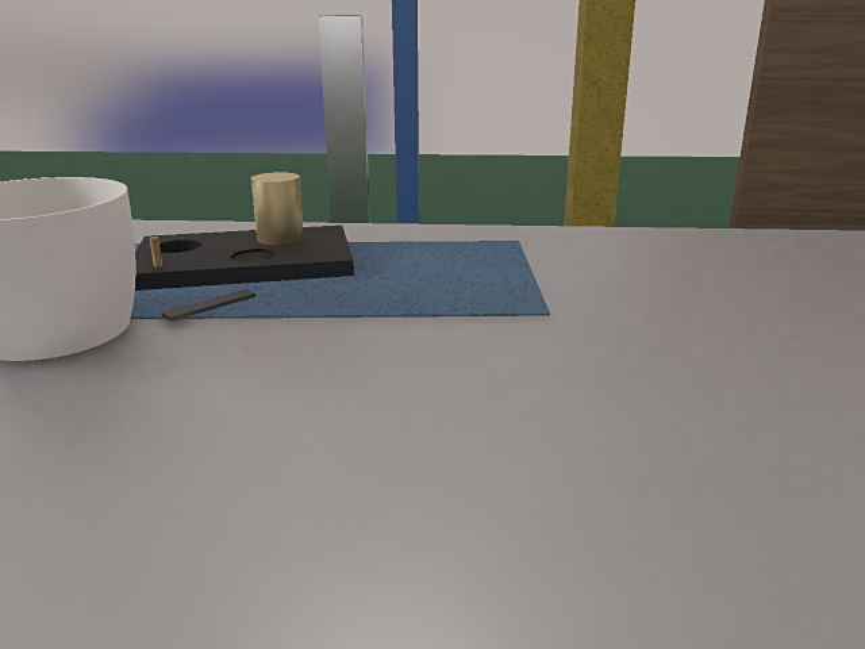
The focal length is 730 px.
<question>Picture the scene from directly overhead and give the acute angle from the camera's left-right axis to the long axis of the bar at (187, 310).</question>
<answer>~44°</answer>
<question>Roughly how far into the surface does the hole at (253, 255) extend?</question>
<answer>~3 millimeters</answer>
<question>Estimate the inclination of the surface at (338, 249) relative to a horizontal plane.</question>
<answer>~0°</answer>
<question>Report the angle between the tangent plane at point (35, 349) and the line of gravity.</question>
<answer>~18°</answer>
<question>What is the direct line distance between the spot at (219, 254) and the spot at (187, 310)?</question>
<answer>~114 millimeters</answer>
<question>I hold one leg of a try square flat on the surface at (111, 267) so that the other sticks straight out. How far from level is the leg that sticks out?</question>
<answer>~5°</answer>
